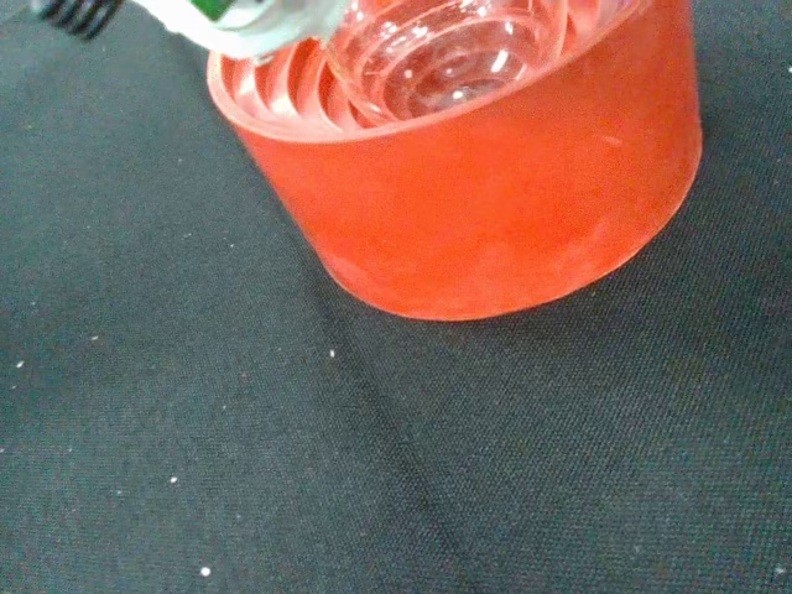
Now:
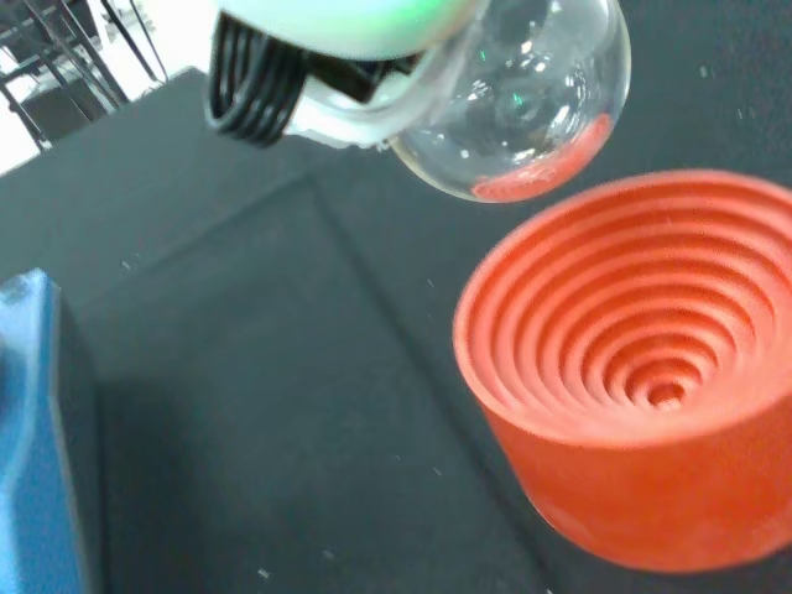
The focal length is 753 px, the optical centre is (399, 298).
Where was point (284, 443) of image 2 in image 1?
[62, 228]
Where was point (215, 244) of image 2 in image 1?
[21, 29]
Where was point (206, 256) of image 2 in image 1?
[8, 43]
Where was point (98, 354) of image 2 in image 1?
out of view
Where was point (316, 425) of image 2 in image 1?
[100, 206]
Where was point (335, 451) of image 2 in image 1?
[118, 231]
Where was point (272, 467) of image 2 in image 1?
[46, 253]
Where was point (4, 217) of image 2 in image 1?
out of view
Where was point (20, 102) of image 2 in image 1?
out of view
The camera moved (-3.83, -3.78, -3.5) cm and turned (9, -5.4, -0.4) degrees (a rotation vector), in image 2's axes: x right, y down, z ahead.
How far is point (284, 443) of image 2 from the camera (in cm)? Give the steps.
Match in image 1: (62, 228)
Lens distortion: small
With the camera's turn undone = (62, 228) rotated by (-9, 5.4, 0.4) degrees = (145, 345)
Shift in x = 145 − 284 = -139 px
Pixels from centre = 145 − 399 = -254 px
Depth = (focal length × move right − pixels from centre × move ahead) / shift = (753 × (-3.83) − (-254) × (-3.5)) / (-139) = (-2883.99 − 889) / (-139) = -3772.99 / (-139) = 27.1 cm
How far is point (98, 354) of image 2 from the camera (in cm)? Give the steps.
Match in image 1: out of view, so can't triangulate
Depth ≈ 38.2 cm
